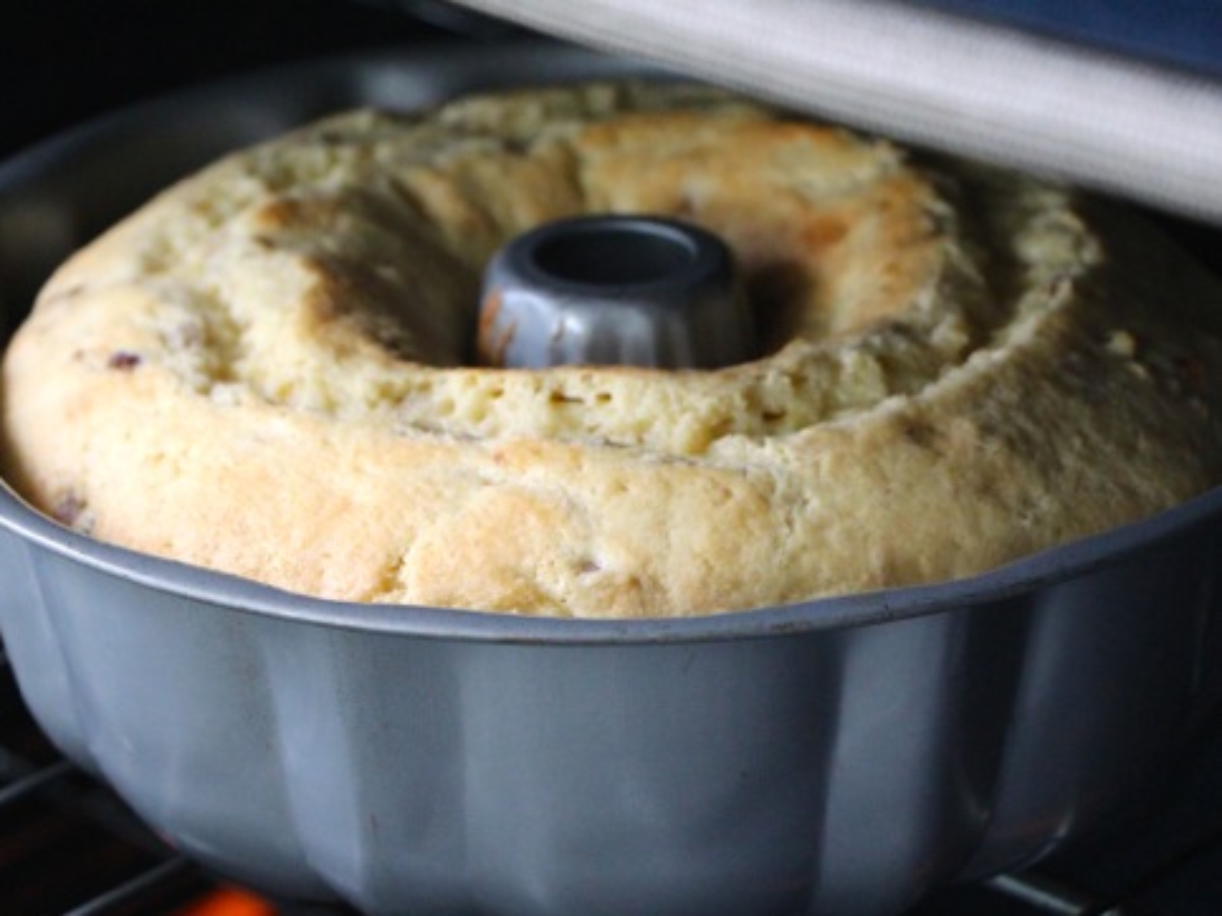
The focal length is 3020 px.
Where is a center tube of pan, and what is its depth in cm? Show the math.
Location: (613, 297)
Edges: (481, 297), (742, 297)
Size in pixels = 742 - 481 = 261 px
Actual size: about 4.8 cm
Distance = focal length * actual size / size in pixels = 3020 * 4.8 / 261 = 55.5 cm
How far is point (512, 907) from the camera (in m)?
0.525
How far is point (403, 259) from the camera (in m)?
0.591
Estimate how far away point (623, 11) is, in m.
0.489
